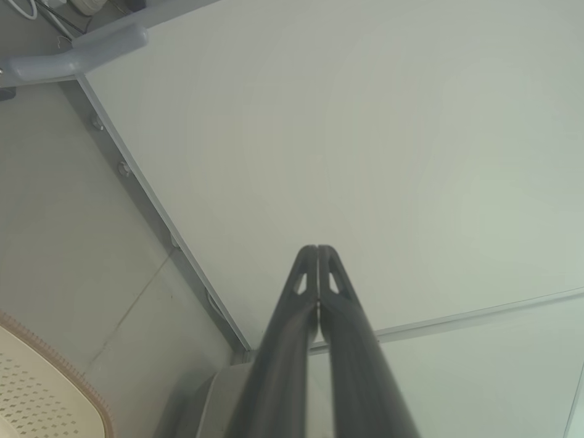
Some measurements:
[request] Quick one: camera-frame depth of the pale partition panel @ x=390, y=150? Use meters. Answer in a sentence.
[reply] The camera sees the pale partition panel @ x=390, y=150 at a depth of 0.618 meters.
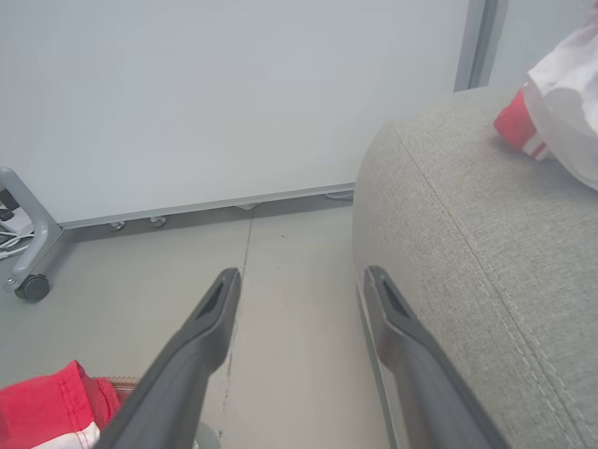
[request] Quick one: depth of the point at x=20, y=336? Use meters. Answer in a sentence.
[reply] The camera sees the point at x=20, y=336 at a depth of 0.574 meters.
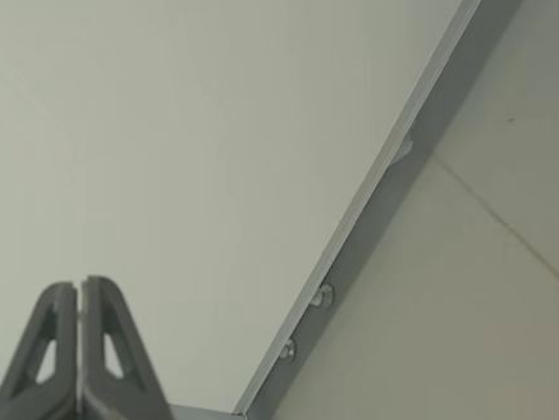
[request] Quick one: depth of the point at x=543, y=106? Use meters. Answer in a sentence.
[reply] The camera sees the point at x=543, y=106 at a depth of 0.715 meters.
